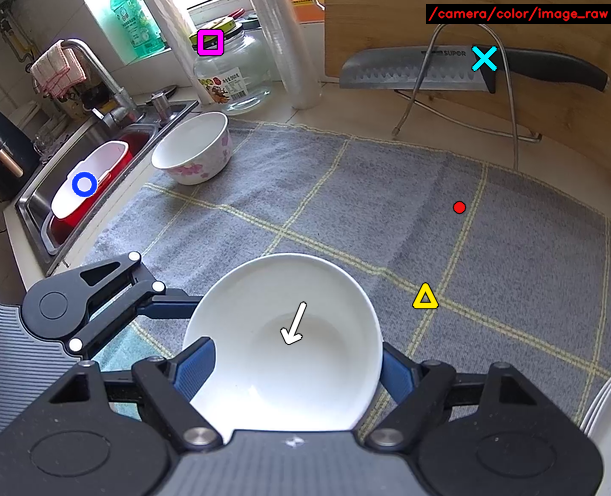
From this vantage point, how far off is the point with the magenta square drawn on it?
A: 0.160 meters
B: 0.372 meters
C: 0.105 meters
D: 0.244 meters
B

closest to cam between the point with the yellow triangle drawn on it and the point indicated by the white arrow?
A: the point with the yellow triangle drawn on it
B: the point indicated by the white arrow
B

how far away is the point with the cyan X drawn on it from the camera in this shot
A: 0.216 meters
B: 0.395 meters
A

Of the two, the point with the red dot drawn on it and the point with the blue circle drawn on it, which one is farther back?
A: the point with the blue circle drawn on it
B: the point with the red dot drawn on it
A

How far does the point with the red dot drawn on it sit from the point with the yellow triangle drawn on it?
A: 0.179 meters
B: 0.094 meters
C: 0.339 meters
B

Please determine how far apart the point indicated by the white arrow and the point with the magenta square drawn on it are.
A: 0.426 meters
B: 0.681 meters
A

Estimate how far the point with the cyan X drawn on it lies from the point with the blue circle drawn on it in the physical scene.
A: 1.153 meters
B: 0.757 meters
B

